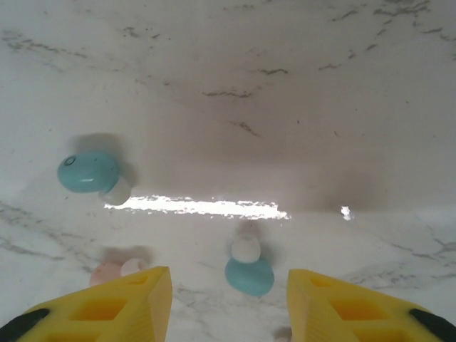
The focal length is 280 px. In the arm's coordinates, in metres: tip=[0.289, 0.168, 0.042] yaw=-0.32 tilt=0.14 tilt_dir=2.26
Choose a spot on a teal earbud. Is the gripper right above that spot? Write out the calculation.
Teal earbud: at (249, 274)
Where the gripper would land: (239, 230)
Gap right in the image ≈ 0.005 m
Gap up in the image ≈ -0.014 m
Image right, in the arm's axes = (cos(yaw), sin(yaw)) = (cos(-0.32), sin(-0.32)) = (0.949, -0.315)
Image up, in the arm's axes = (-sin(yaw), cos(yaw)) = (0.315, 0.949)
Move = gap right × image right + gap up × image up = 0.005 × (0.949, -0.315) + (-0.014) × (0.315, 0.949) = (0.000, -0.015) m
New position = tip + move = (0.289, 0.168) + (0.000, -0.015) = (0.289, 0.153) m
Length of the move = √(0.000² + (-0.015)²) = 0.015 m
Lined up (within 0.02 m)? 0.015 < 0.02, so yes
